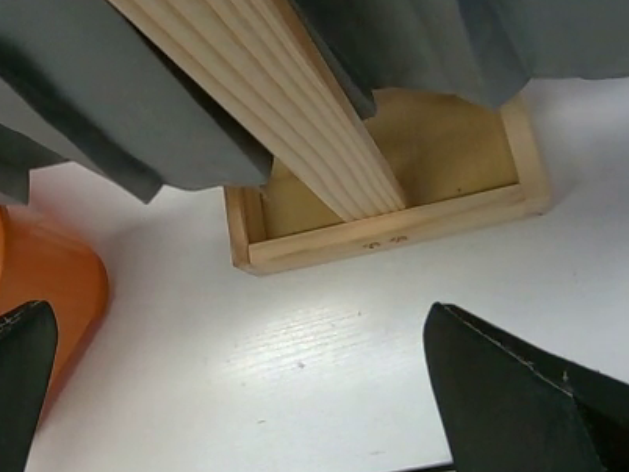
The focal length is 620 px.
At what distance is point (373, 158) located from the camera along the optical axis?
0.363 m

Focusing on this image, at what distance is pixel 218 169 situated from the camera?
33.5 centimetres

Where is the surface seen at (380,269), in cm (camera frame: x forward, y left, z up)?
(50.8, -5.2, -2.7)

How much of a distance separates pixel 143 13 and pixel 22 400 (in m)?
0.134

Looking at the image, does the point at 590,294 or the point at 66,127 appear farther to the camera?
the point at 590,294

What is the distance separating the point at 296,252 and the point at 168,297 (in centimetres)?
15.2

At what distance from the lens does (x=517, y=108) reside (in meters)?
0.448

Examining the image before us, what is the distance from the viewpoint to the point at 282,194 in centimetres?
53.5

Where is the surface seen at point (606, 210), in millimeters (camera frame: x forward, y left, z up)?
(471, -209, 19)

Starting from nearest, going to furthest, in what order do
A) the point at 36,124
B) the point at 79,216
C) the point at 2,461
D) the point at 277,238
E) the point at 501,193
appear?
the point at 2,461, the point at 36,124, the point at 501,193, the point at 277,238, the point at 79,216

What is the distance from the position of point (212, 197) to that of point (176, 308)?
10.8 cm

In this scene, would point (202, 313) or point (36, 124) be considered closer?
point (36, 124)

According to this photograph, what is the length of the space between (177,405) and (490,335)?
460mm

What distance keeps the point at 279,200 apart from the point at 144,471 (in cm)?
26.6

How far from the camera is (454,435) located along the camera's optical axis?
0.439 feet

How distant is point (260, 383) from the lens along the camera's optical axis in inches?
20.37

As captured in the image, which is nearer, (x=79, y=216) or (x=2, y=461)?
(x=2, y=461)

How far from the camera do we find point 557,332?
0.464 m

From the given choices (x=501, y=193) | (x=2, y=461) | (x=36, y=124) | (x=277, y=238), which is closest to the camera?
(x=2, y=461)

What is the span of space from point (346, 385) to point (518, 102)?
0.248m

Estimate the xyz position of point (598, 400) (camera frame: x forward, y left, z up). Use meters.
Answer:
(0.089, -0.039, -0.023)

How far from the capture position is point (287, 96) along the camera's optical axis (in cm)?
27.2

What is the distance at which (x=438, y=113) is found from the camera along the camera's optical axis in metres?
0.516
